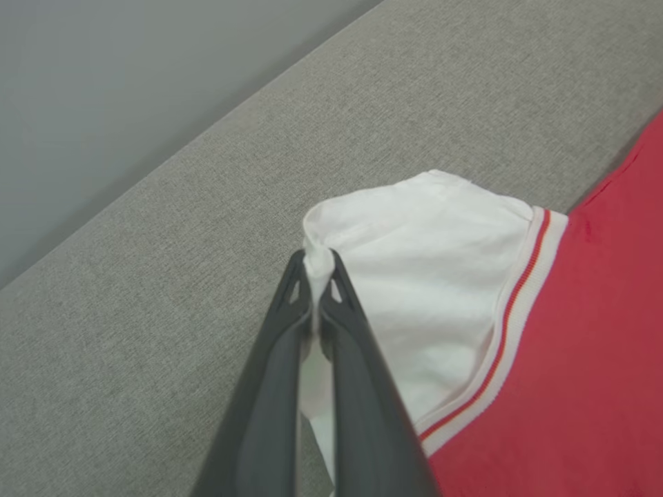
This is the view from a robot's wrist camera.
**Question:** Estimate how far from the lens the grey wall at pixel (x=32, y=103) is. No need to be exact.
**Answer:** The range from the camera to the grey wall at pixel (x=32, y=103) is 0.30 metres.

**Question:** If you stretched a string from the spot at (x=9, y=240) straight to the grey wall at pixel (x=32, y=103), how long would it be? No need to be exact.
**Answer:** The real-world distance between the spot at (x=9, y=240) and the grey wall at pixel (x=32, y=103) is approximately 0.20 metres.

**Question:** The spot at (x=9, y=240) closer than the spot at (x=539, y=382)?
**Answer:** No

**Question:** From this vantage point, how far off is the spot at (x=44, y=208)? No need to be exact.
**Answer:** The spot at (x=44, y=208) appears at a camera distance of 0.39 metres.

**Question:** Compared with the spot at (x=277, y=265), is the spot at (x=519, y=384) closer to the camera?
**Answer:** Yes

